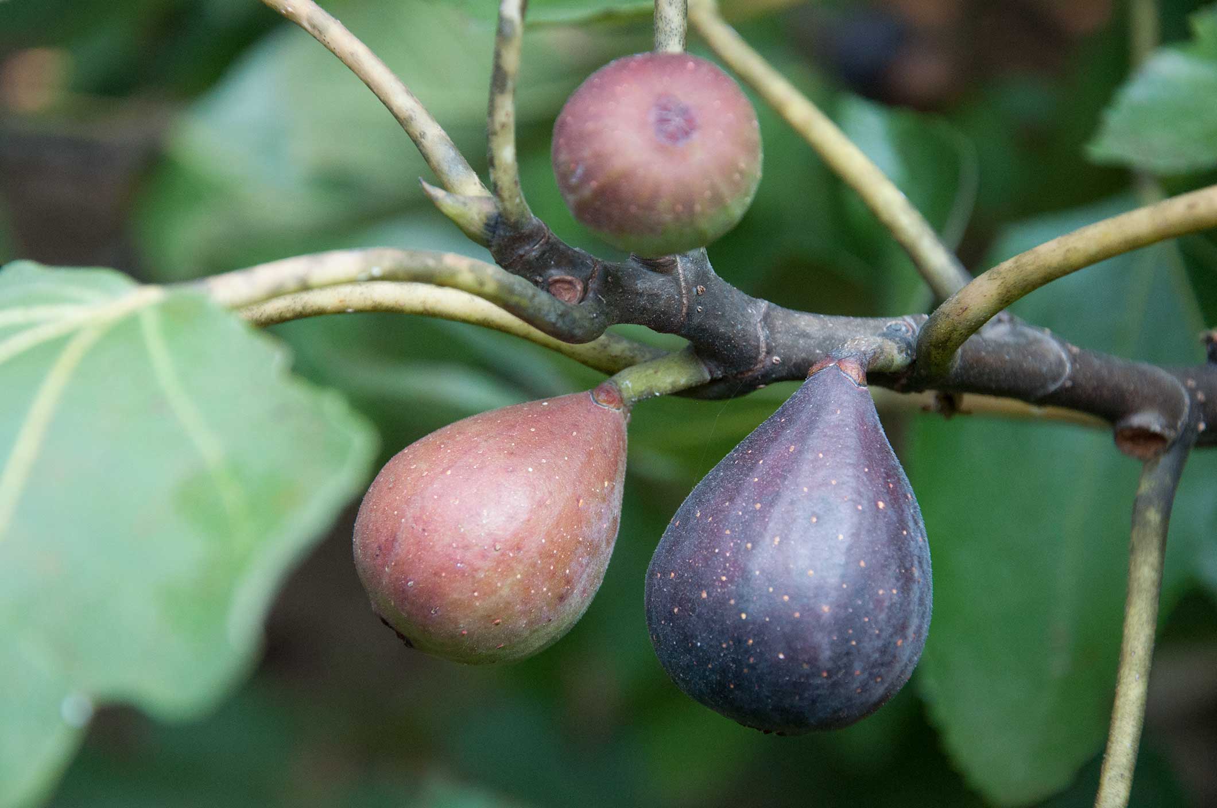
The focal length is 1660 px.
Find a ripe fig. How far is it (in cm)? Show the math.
Position in the image: (796, 570)
Opposite edges: (752, 726), (851, 365)
Size in the image = sqrt((851 - 752)**2 + (726 - 365)**2) = 374 px
Real size ~ 5.4 cm
Depth = focal length * real size / size in the image = 1660 * 5.4 / 374 = 24.0 cm
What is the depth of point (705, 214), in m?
0.228
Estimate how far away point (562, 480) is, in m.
0.251
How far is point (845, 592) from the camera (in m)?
0.233
